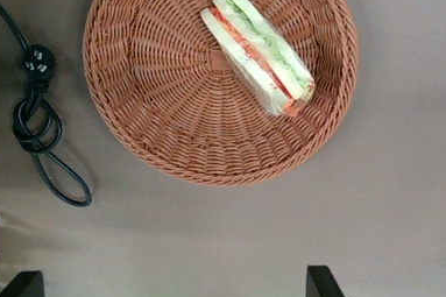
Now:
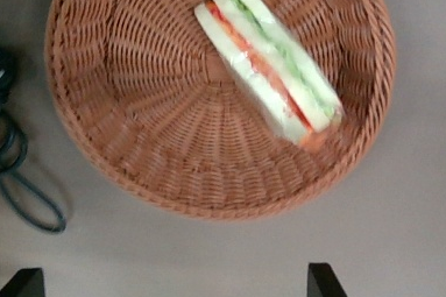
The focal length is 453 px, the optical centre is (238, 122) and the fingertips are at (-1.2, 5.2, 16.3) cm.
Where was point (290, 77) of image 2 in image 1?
[274, 60]
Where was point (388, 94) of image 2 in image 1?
[353, 77]
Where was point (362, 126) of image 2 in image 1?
[335, 103]
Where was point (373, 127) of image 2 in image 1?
[343, 103]
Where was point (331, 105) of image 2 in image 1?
[305, 79]
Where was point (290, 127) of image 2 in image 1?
[276, 97]
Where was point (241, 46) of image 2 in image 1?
[237, 39]
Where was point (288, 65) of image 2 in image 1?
[273, 52]
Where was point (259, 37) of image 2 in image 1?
[251, 32]
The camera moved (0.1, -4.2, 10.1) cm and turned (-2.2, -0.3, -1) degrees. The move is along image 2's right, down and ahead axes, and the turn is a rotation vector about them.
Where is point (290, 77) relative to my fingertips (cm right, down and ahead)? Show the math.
Same point in image 1: (274, 60)
Lens distortion: small
Without the rotation = (274, 60) rotated by (2.2, 0.3, 1) degrees = (278, 43)
Parallax in y = 43 − 77 = -34 px
Pixels from centre = 43 − 122 = -79 px
Depth = (focal length × move down − pixels from centre × move ahead) ÷ parallax = (453 × (-4.2) − (-79) × 10.1) ÷ (-34) = (-1902.6 − (-797.9)) ÷ (-34) = -1104.7 ÷ (-34) = 32.5 cm
Right of the camera = (x − centre x) × depth ÷ focal length = (290 − 238) × 32.5 ÷ 453 = 3.7 cm
Down from the camera = (y − centre y) × depth ÷ focal length = (77 − 122) × 32.5 ÷ 453 = -3.2 cm
Offset = (right, down, depth) − fingertips = (3.7, -3.2, 32.5) − (-1.2, 5.2, 16.3) = (4.9, -8.4, 16.2) cm
Is that point where the fingertips would close? no
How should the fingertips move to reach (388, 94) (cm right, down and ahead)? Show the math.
Same point in image 1: (353, 77)
Lens distortion: small
Without the rotation = (353, 77) rotated by (2.2, 0.3, 1) degrees = (357, 61)
Parallax in y = 61 − 94 = -33 px
Pixels from centre = 61 − 122 = -61 px
Depth = (focal length × move down − pixels from centre × move ahead) ÷ parallax = (453 × (-4.2) − (-61) × 10.1) ÷ (-33) = (-1902.6 − (-616.1)) ÷ (-33) = -1286.5 ÷ (-33) = 39.0 cm
Right of the camera = (x − centre x) × depth ÷ focal length = (388 − 238) × 39.0 ÷ 453 = 12.9 cm
Down from the camera = (y − centre y) × depth ÷ focal length = (94 − 122) × 39.0 ÷ 453 = -2.4 cm
Offset = (right, down, depth) − fingertips = (12.9, -2.4, 39.0) − (-1.2, 5.2, 16.3) = (14.1, -7.6, 22.7) cm
Is that point where the fingertips would close? no
